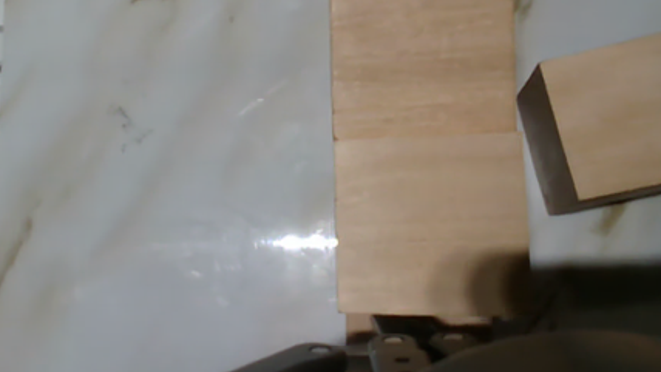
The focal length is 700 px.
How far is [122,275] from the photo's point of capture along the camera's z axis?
294mm

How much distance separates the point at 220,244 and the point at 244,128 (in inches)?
1.99

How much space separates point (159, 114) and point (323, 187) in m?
0.079

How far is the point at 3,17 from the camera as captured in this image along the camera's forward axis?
0.316 metres

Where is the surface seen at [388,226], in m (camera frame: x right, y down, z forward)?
(0.016, 0.011, 0.190)

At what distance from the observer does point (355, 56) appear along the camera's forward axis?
0.195 meters

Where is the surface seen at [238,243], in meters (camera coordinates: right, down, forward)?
(-0.039, 0.024, 0.291)

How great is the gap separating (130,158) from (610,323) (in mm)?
205

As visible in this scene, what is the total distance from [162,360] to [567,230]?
170 millimetres

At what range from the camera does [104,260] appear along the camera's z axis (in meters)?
0.296

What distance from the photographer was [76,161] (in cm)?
30.3

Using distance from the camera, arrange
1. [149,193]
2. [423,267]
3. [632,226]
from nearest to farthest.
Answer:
[423,267], [632,226], [149,193]

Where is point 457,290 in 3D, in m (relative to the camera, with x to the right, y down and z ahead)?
(0.033, 0.027, 0.187)

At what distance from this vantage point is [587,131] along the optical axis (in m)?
0.235

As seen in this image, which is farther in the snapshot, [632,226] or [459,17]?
[632,226]

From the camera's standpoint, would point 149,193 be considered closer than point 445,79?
No

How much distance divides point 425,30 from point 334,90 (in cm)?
3.0

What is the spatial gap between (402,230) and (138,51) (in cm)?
17.2

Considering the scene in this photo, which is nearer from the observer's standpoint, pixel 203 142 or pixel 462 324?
pixel 462 324

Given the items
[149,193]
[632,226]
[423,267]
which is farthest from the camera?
[149,193]

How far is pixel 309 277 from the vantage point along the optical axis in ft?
0.941

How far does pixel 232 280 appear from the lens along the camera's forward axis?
0.290 m

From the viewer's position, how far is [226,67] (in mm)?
301
